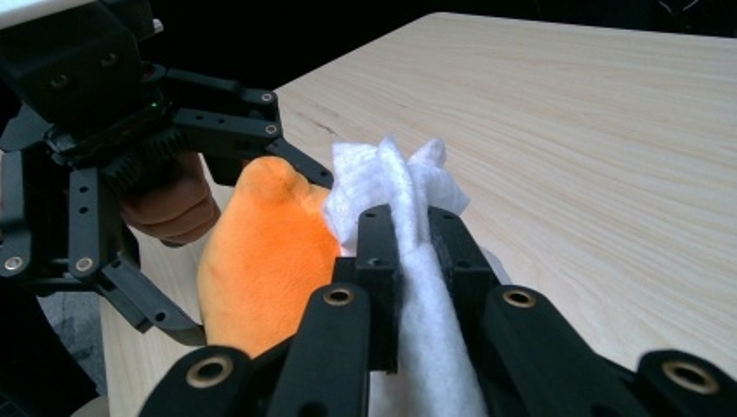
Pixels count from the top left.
At which pixel can you see the white wipe, and how far away, in cm?
x=383, y=183, 11.2 centimetres
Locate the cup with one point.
I don't see any cup in this image.
Point x=484, y=125 from point x=654, y=35, distance? Tell me briefly.
Around 23.4 centimetres, point to point.
